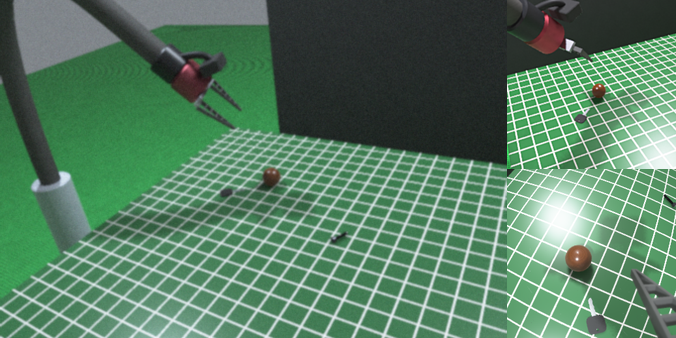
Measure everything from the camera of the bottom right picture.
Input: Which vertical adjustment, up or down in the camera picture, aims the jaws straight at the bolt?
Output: Up.
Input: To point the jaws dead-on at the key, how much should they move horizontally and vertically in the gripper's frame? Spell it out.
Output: One inch right and five inches down.
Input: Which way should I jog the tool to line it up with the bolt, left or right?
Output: Right.
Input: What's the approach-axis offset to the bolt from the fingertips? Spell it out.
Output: Nine inches.
